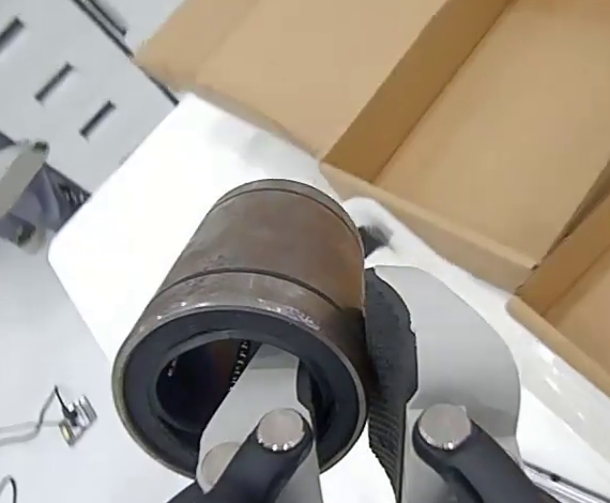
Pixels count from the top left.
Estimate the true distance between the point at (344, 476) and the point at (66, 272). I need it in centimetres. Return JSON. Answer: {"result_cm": 44.0}
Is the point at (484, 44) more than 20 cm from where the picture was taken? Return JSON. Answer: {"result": true}
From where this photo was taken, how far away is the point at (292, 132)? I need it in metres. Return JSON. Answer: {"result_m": 0.480}
